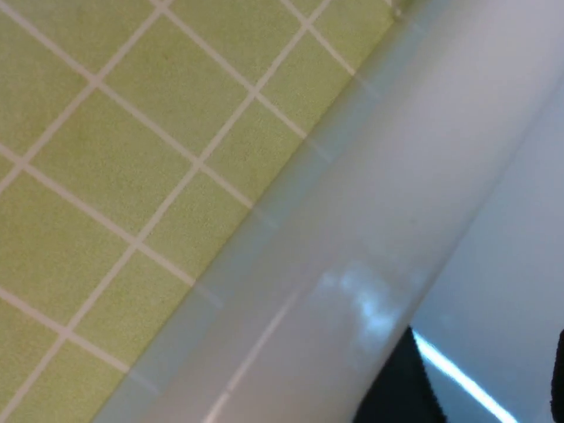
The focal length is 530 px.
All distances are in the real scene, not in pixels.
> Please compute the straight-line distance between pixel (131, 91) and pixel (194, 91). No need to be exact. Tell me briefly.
From pixel (131, 91) to pixel (194, 91) it is 2 cm.
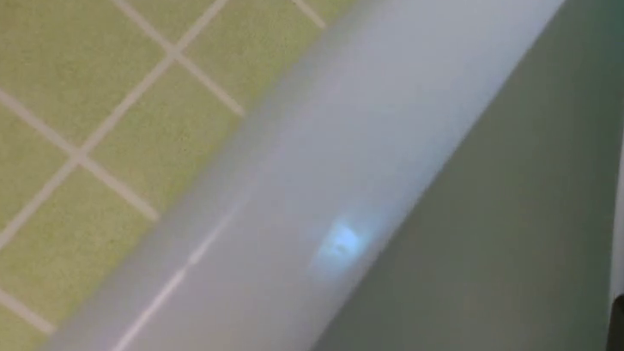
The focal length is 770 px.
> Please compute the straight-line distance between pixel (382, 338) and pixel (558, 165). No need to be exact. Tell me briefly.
From pixel (382, 338) to pixel (558, 165) it is 9 cm.
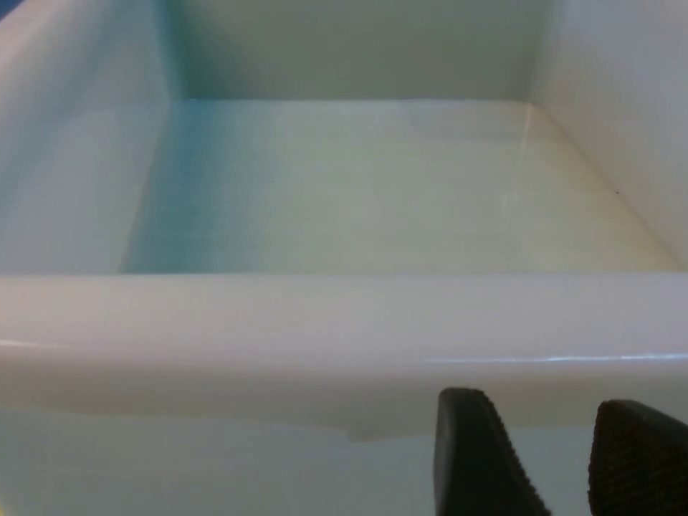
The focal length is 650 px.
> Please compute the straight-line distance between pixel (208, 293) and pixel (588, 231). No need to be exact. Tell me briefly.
From pixel (208, 293) to pixel (588, 231) it is 35 cm.
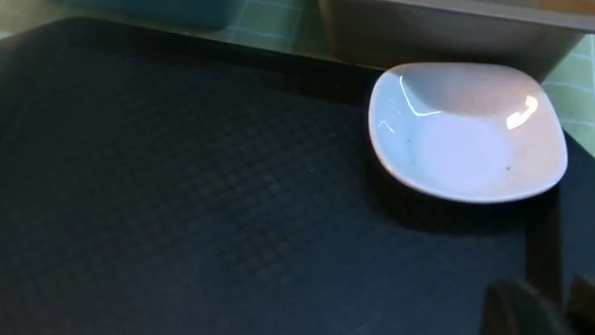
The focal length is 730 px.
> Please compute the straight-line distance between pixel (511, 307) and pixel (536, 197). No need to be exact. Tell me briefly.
From pixel (511, 307) to pixel (536, 197) it is 39 cm.
